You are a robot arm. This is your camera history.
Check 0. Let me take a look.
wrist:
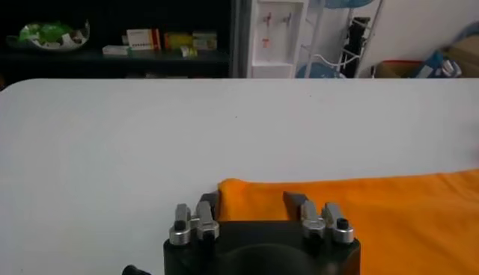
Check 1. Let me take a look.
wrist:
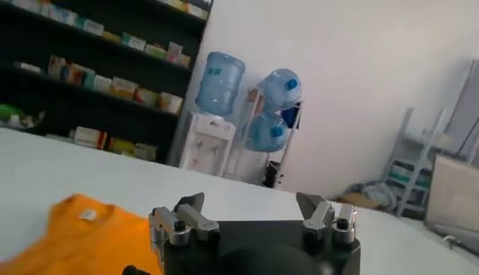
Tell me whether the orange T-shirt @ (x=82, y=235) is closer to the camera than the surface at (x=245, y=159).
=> Yes
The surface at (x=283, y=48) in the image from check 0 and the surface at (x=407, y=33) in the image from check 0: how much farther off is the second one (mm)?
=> Something like 424mm.
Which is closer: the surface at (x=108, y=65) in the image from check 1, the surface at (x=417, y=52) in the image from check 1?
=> The surface at (x=108, y=65) in the image from check 1 is closer to the camera.
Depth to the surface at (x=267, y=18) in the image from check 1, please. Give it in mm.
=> Its depth is about 1893mm.
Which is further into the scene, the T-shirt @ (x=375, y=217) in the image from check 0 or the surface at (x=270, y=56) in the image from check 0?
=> The farther one is the surface at (x=270, y=56) in the image from check 0.
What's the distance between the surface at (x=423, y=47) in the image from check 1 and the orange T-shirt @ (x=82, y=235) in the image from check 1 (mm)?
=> 2990mm or so.
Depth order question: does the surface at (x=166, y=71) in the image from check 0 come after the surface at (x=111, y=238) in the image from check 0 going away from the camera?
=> Yes
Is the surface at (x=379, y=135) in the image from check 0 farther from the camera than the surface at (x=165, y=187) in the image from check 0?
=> Yes
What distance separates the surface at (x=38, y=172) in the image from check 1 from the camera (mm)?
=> 398mm, roughly.
